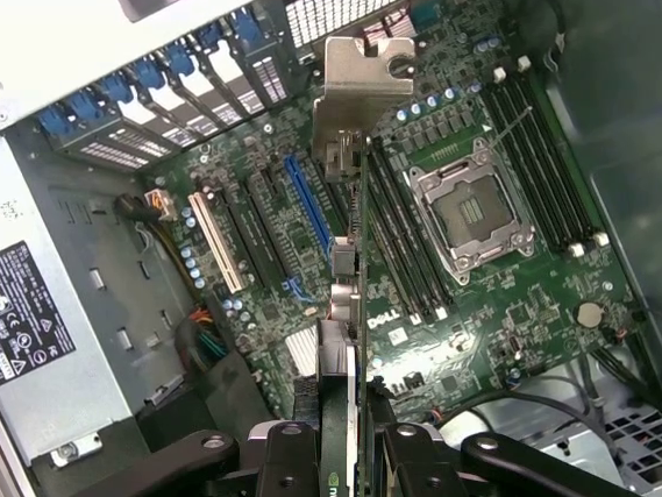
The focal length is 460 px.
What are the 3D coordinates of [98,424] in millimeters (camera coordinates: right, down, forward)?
(-122, 92, 234)

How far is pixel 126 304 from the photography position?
0.279 m

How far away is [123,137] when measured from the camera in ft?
0.972

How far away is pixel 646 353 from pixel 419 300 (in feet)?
0.643

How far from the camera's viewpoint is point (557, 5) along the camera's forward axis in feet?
1.012

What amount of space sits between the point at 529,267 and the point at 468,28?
0.196m

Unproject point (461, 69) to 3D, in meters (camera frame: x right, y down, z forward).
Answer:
(0.103, -0.143, 0.367)

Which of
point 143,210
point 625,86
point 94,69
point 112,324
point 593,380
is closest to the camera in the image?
point 94,69

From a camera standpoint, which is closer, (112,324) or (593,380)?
(112,324)

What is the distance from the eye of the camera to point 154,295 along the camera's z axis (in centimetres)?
32.1

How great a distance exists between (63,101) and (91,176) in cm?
6.1

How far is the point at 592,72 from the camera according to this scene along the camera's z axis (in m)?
0.307

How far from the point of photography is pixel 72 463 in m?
0.235

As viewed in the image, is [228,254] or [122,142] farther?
[228,254]

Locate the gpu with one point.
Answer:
(343, 289)

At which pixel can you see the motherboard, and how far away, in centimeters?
[511, 312], 37.1 centimeters

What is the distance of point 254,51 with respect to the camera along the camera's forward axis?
0.265 m

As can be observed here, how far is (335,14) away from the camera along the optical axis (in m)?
0.310

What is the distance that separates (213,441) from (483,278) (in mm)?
309
